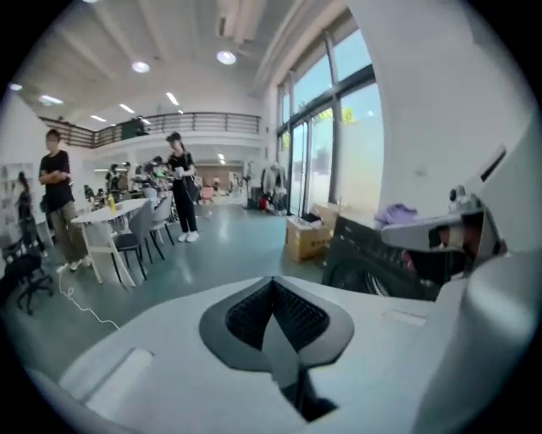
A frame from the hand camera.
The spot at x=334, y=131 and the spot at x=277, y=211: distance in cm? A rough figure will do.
242 centimeters

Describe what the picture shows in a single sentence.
A fisheye view over a pale gripper with dark, textured jaws shows a large, bright room with people standing near a white table and chairs, tall windows, and a railed upper level.

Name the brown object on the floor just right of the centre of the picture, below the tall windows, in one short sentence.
It is a cardboard box.

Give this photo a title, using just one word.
Workspace

